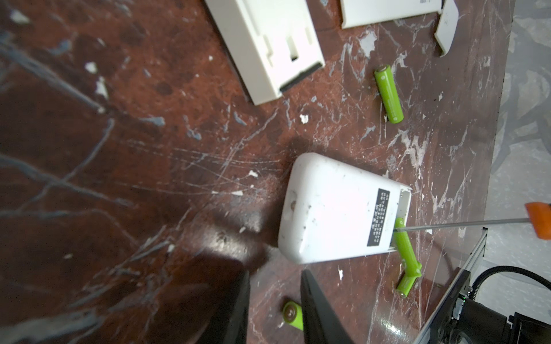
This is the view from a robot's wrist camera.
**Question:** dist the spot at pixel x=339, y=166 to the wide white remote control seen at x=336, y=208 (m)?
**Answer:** 0.021 m

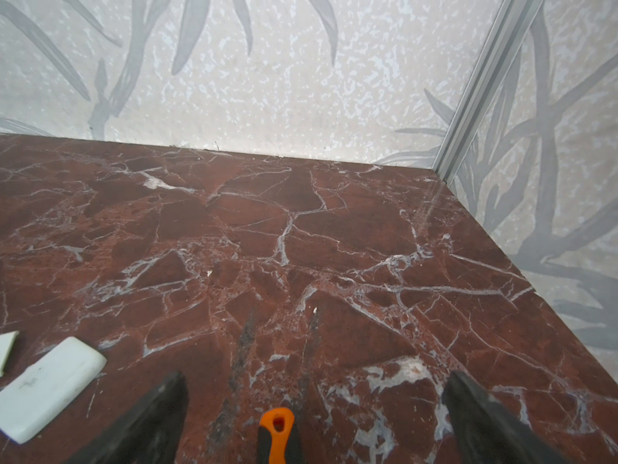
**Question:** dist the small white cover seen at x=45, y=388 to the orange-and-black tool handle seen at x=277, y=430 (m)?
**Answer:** 0.142 m

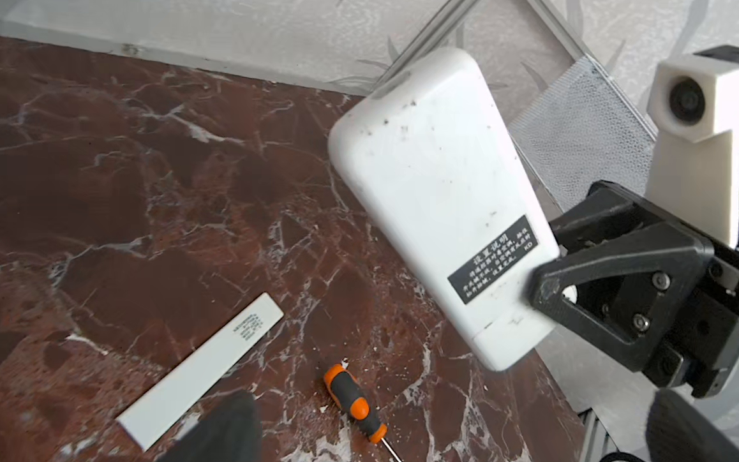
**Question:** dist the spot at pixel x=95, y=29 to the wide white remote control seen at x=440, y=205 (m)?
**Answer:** 0.541 m

